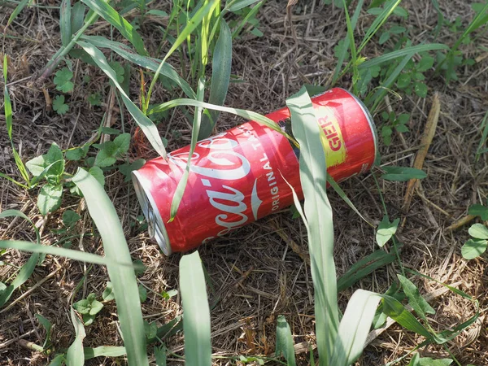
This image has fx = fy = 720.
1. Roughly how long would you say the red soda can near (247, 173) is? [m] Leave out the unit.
0.143
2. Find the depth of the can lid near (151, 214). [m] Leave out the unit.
0.428
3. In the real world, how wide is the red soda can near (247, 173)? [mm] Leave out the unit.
54
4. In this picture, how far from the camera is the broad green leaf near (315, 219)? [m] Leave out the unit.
0.383
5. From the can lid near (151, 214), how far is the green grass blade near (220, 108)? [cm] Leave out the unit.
8.1
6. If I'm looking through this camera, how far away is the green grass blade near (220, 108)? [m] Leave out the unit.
0.391
